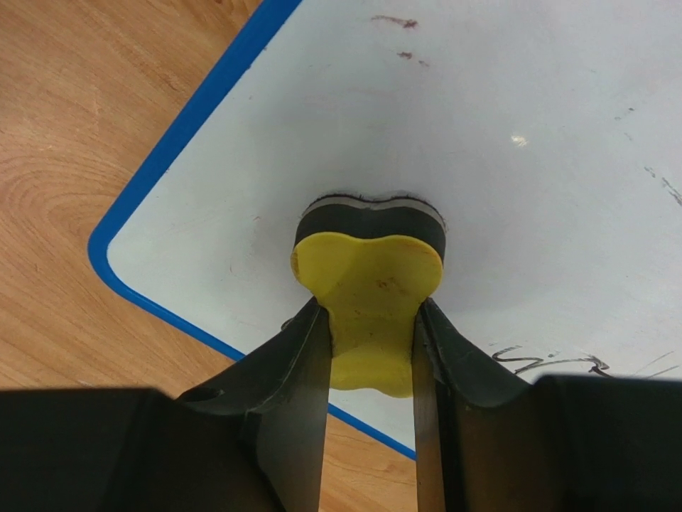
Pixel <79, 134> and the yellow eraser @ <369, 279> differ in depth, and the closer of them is the yellow eraser @ <369, 279>.
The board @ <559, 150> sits 4.4 inches from the camera.
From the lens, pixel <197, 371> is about 8.0 inches away.
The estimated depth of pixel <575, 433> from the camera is 1.2 inches.
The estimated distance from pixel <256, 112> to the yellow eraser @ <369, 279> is 2.1 inches.
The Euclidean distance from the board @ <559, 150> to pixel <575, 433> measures 3.8 inches.
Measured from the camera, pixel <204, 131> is 5.1 inches away.
